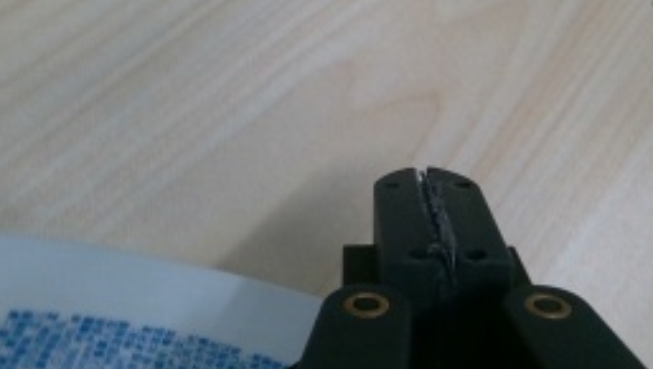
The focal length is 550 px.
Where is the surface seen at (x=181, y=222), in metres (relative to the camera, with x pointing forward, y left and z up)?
(0.121, 0.031, -0.008)

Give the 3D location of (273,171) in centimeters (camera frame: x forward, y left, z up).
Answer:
(12.7, 1.2, 0.3)

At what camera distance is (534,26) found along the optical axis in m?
0.149

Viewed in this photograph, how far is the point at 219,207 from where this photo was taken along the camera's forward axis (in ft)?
0.403

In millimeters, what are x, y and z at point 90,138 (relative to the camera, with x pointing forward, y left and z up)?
(123, 51, 10)

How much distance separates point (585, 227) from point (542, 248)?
0.014 m

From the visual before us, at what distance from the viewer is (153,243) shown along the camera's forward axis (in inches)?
4.67

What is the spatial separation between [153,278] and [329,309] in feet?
0.175

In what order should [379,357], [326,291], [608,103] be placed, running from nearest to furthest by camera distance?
[379,357] → [326,291] → [608,103]

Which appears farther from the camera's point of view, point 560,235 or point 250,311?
point 560,235

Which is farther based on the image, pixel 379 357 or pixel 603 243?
pixel 603 243

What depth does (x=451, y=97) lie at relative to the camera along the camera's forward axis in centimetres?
13.8

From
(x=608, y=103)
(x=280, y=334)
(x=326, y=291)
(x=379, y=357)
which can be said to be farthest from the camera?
(x=608, y=103)

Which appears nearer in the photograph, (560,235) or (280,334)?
(280,334)

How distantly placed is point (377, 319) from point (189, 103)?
79 mm

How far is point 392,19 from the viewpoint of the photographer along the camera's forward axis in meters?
0.143

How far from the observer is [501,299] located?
0.073 metres

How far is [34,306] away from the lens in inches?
4.20

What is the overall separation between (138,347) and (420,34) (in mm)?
100

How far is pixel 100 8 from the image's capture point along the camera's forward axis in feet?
0.435

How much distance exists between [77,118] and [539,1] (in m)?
0.124

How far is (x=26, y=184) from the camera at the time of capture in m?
0.119

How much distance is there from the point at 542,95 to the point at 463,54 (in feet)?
0.078
